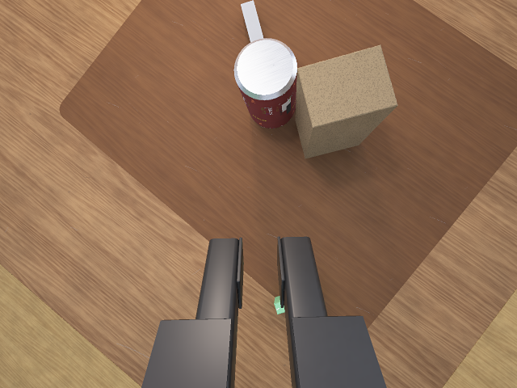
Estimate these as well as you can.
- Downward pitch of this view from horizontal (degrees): 83 deg
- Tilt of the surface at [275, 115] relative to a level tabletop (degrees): 90 deg
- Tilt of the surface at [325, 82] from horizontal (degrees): 0 deg
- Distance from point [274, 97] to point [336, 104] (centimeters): 7.7 cm
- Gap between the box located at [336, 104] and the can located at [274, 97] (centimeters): 0.6 cm
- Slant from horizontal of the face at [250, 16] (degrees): 0 deg
